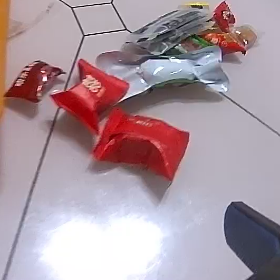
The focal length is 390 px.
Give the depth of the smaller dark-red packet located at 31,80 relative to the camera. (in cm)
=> About 30.9 cm.
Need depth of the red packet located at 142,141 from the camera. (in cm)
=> About 27.8 cm.
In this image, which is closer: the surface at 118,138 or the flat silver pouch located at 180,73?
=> The surface at 118,138.
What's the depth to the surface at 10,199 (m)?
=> About 0.267 m.
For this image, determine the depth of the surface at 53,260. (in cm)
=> About 25.1 cm.
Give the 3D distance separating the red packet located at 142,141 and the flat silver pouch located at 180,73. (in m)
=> About 0.085 m.
